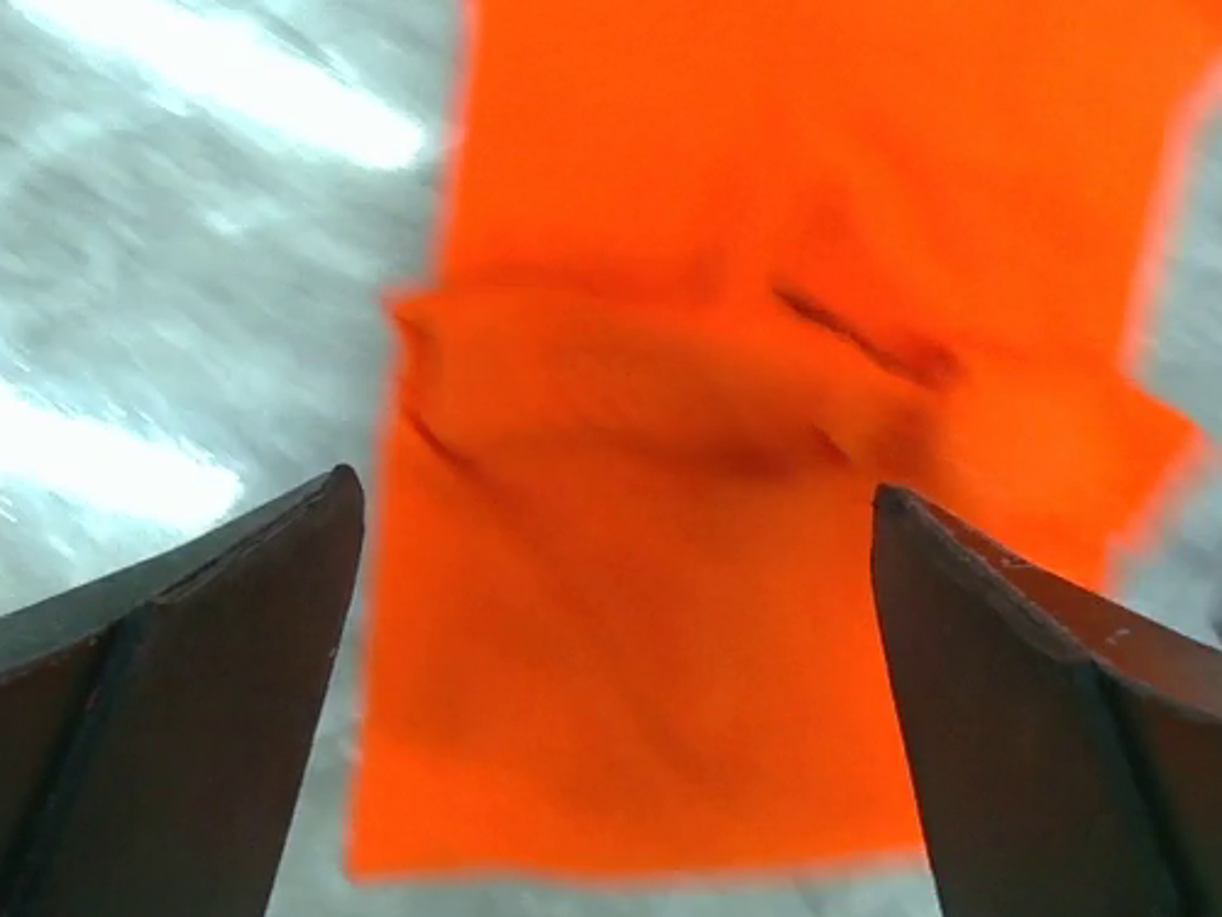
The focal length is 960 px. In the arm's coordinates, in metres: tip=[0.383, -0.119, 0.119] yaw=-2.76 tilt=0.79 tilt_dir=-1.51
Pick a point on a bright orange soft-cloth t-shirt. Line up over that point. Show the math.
Bright orange soft-cloth t-shirt: pixel (851, 89)
Spot straight below the gripper: (516, 406)
Gap right in the image ~ 0.087 m
Gap up in the image ~ 0.082 m
Image right, in the arm's axes = (cos(yaw), sin(yaw)) = (cos(-2.76), sin(-2.76)) = (-0.928, -0.372)
Image up, in the arm's axes = (-sin(yaw), cos(yaw)) = (0.372, -0.928)
Move = gap right * image right + gap up * image up = 0.087 * (-0.928, -0.372) + 0.082 * (0.372, -0.928) = (-0.050, -0.108) m
New position = tip + move = (0.383, -0.119) + (-0.050, -0.108) = (0.333, -0.227) m
Distance to move = sqrt((-0.050)**2 + (-0.108)**2) = 0.119 m
Lined up before the move (within 0.02 m)? 0.119 >= 0.02, so no
